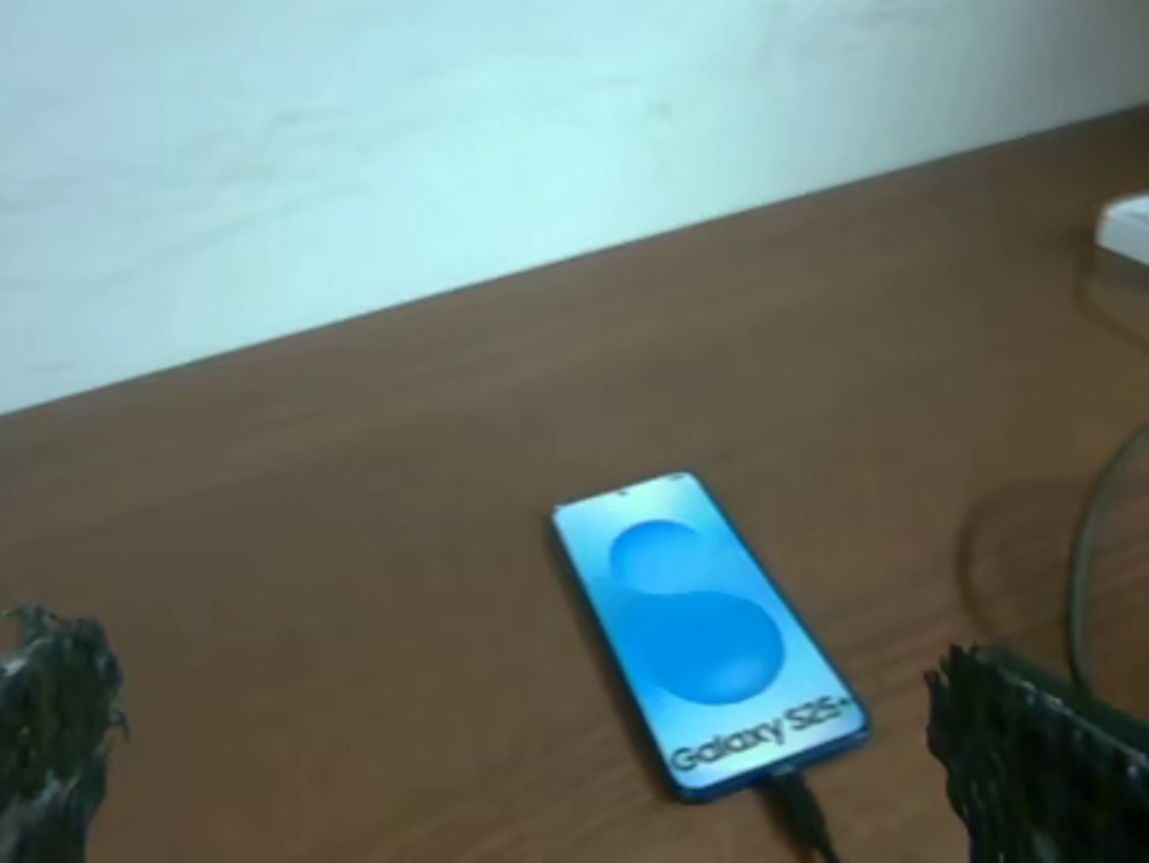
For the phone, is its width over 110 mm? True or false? False.
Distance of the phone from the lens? The phone appears at a camera distance of 323 mm.
